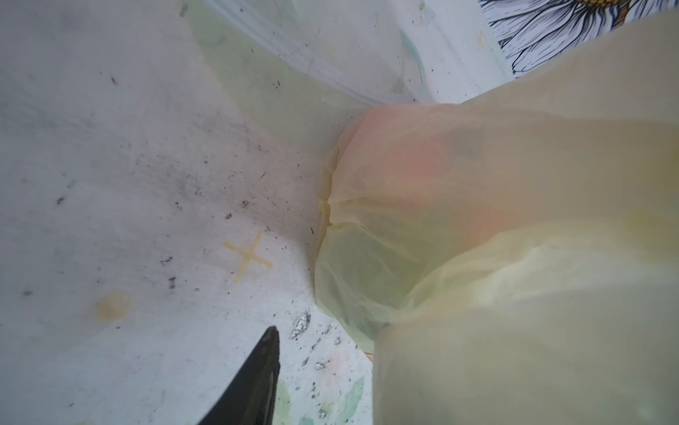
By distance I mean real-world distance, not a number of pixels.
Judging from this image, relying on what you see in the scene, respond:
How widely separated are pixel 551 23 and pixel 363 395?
0.56 meters

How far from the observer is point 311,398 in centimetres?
16.6

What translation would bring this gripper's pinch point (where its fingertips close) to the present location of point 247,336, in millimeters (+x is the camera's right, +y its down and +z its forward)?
(-49, 23, 49)

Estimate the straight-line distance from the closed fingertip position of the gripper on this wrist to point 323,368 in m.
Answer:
0.10

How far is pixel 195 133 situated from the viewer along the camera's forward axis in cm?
13.1

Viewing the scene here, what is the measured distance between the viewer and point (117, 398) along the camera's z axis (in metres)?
0.11

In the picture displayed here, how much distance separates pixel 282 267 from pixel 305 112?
0.10 metres

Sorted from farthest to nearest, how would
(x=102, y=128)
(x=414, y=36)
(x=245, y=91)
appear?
(x=414, y=36)
(x=245, y=91)
(x=102, y=128)

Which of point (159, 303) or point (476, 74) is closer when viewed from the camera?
point (159, 303)

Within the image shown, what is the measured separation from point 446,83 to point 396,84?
4.01 inches

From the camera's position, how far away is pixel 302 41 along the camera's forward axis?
6.86 inches

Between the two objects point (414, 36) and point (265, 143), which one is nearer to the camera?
point (265, 143)

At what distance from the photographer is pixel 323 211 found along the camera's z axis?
17.8cm

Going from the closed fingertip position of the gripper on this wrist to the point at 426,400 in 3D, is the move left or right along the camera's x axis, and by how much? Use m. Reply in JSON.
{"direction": "right", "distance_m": 0.025}

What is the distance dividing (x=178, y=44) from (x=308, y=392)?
0.22 m

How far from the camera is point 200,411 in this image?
0.13m

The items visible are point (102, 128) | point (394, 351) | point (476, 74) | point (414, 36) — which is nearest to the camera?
point (394, 351)

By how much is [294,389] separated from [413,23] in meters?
0.33

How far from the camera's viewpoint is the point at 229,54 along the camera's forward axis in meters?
0.14

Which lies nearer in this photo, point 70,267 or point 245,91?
point 70,267

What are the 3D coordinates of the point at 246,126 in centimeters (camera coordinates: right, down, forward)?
(-5.2, -4.5, 14.8)

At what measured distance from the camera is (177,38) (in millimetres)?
128

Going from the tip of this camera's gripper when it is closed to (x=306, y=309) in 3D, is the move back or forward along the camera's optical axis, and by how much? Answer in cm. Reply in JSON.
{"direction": "forward", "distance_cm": 7.2}

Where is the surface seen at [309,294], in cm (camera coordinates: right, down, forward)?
(-1.6, 5.9, 16.8)

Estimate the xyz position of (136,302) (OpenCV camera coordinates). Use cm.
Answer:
(-9.3, 4.4, 11.4)

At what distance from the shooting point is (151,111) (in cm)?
12.0
